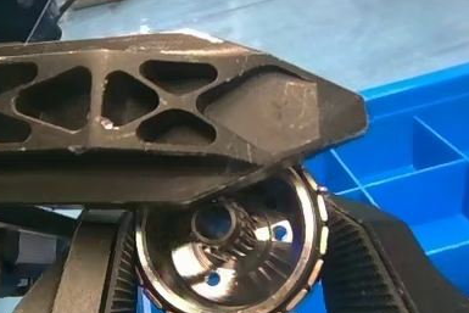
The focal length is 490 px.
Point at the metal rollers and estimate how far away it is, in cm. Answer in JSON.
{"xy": [230, 251], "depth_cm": 8.4}
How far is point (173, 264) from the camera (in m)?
0.08
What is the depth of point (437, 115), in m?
0.28
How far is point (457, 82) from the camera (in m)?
0.27
